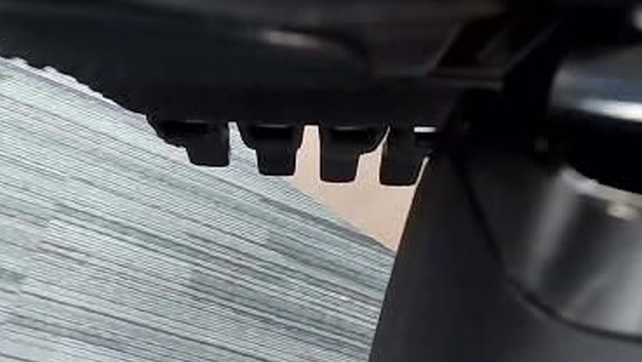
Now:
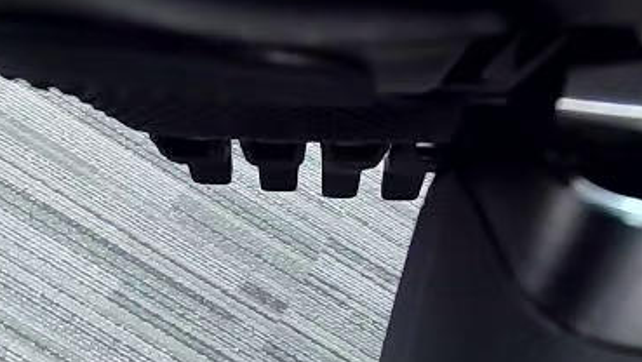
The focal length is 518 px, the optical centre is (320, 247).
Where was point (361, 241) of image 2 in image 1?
[90, 201]
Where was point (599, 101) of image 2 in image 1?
moved
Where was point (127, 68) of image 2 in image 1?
on the gripper
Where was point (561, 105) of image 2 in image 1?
moved
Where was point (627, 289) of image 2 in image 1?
moved
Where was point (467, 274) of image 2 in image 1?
on the gripper
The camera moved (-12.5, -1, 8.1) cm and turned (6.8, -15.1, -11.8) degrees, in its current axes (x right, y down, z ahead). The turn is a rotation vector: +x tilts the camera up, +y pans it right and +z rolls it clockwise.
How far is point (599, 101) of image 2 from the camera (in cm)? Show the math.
Match in image 1: it moved, so can't triangulate
Depth ≈ 4.8 cm
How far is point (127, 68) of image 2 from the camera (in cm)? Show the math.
Match in image 1: it moves with the camera, so can't triangulate
Depth ≈ 5.2 cm
